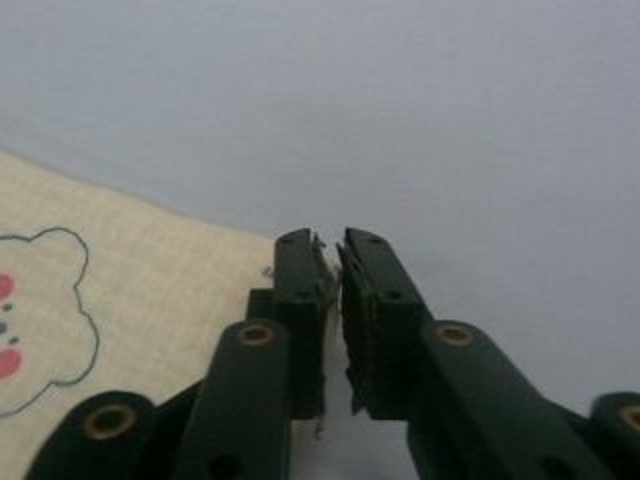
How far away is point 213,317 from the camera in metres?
0.10

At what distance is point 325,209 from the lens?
144 mm

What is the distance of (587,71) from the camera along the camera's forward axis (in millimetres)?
174

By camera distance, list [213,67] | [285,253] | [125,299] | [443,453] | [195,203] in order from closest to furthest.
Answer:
[443,453] < [285,253] < [125,299] < [195,203] < [213,67]

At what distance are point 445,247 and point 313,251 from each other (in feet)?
0.18

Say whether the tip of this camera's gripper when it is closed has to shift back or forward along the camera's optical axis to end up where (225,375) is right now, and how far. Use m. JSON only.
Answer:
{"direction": "back", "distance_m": 0.052}

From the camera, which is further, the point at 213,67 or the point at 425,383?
the point at 213,67

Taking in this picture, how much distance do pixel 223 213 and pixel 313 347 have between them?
0.257 feet

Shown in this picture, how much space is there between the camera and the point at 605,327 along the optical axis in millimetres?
127

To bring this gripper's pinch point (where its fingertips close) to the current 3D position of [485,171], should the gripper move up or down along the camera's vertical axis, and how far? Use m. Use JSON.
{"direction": "up", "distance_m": 0.030}

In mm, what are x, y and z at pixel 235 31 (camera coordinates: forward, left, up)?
(188, 37, 92)

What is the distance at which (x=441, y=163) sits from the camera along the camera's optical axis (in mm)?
153

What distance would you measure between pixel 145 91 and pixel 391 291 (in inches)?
5.60

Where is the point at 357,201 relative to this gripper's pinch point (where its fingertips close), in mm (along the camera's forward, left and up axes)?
(33, -11, 19)

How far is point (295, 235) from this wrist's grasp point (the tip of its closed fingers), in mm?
12

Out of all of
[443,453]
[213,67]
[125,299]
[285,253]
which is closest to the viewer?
[443,453]

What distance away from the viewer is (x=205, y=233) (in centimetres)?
13.2

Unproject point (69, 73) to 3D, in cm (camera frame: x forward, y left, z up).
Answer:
(17.8, 10.7, 7.1)

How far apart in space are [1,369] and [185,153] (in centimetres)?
8.8

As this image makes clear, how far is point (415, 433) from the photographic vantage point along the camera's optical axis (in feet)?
0.24

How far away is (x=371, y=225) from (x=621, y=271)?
0.246ft

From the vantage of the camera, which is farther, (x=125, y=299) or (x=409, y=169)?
(x=409, y=169)

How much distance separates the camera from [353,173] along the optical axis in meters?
0.15

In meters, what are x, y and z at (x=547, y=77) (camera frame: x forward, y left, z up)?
(0.173, -0.087, 0.063)

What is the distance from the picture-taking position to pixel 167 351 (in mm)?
109

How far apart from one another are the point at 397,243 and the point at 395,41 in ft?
0.32

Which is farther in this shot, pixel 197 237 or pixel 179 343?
pixel 197 237
